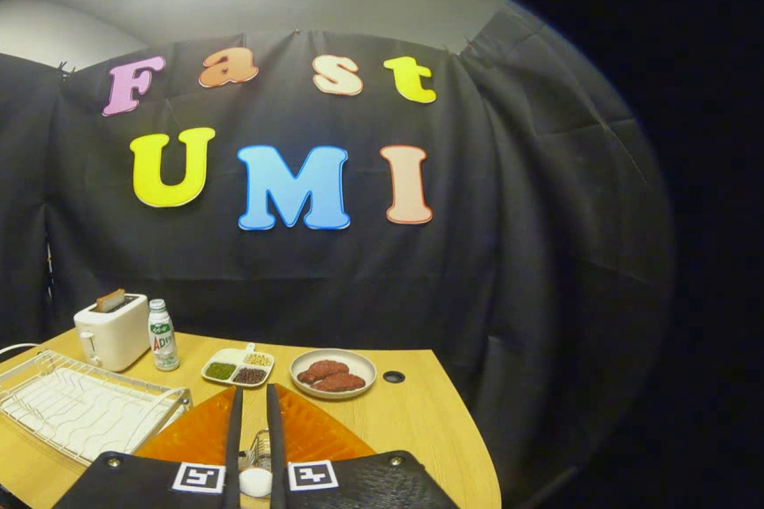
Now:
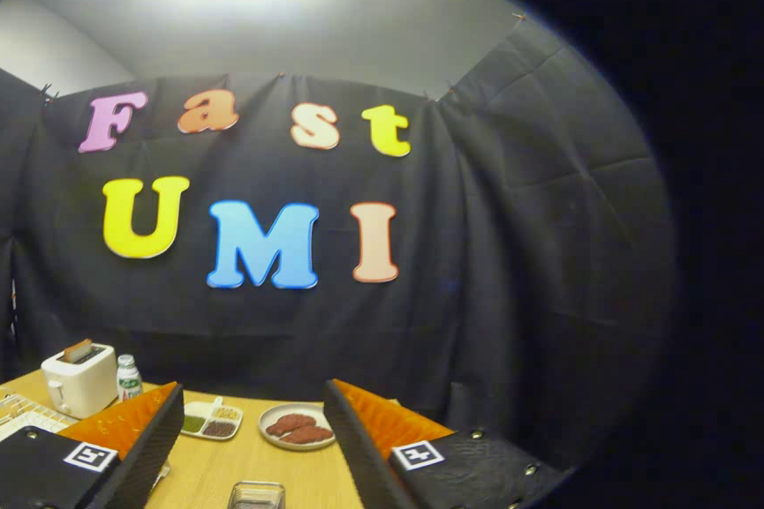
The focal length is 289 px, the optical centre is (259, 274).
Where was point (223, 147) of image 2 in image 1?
[245, 98]
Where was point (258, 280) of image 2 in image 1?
[290, 222]
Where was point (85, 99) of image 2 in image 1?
[103, 69]
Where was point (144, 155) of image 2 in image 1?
[168, 112]
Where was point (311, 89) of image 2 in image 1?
[329, 42]
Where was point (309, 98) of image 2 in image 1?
[328, 50]
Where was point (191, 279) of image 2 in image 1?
[222, 223]
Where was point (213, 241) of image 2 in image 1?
[242, 185]
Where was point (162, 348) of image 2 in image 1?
[196, 296]
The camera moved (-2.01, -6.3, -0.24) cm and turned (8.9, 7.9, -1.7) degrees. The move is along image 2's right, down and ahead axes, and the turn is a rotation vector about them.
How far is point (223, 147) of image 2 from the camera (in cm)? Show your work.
In image 1: (245, 98)
Lens distortion: too large to triangulate
Estimated depth ≈ 88.5 cm
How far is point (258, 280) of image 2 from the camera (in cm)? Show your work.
In image 1: (290, 222)
Lens distortion: too large to triangulate
Estimated depth ≈ 90.5 cm
